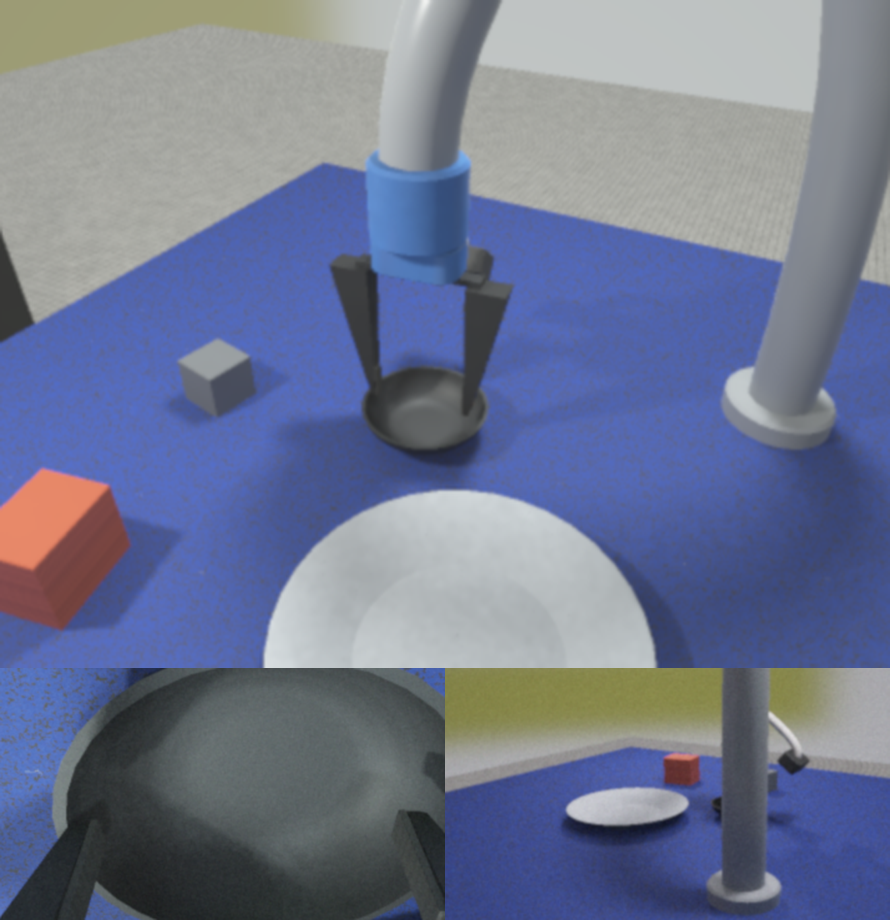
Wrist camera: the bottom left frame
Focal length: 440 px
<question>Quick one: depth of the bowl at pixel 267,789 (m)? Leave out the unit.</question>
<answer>0.133</answer>
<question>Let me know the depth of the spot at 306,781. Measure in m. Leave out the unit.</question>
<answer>0.131</answer>
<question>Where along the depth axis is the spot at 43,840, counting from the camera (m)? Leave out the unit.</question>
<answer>0.155</answer>
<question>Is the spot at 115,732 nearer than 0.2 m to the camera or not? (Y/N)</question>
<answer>Y</answer>
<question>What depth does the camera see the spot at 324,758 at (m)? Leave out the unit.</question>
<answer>0.124</answer>
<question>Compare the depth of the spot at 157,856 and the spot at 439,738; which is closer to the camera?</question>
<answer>spot at 439,738</answer>
